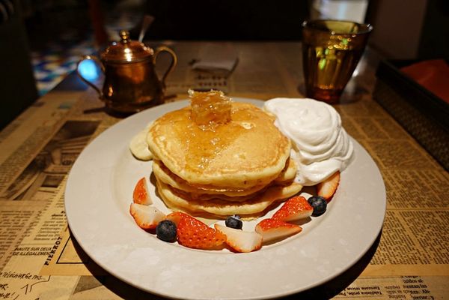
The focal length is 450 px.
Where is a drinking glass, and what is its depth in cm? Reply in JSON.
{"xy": [331, 55], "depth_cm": 52.1}
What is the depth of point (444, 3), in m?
0.692
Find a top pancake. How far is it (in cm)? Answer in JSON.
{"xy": [221, 148], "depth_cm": 37.5}
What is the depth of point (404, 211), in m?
0.385
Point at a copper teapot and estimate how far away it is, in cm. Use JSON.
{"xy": [130, 75], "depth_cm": 49.7}
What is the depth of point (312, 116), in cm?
41.0
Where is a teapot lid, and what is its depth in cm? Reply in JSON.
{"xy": [126, 50], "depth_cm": 49.0}
